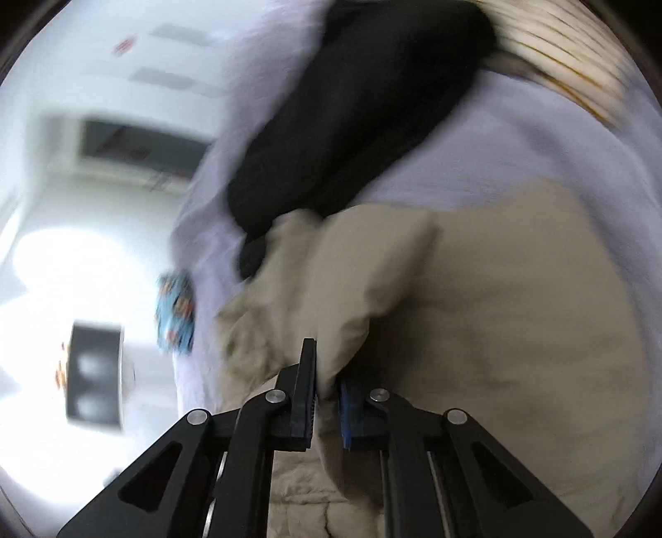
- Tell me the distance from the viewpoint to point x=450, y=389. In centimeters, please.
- 13.4 cm
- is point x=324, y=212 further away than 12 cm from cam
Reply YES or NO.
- YES
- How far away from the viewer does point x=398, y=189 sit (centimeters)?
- 20.1 cm
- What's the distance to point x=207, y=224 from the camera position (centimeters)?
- 63.7 cm
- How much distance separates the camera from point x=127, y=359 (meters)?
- 1.251 m
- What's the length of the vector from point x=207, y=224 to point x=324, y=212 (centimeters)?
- 51.4 cm
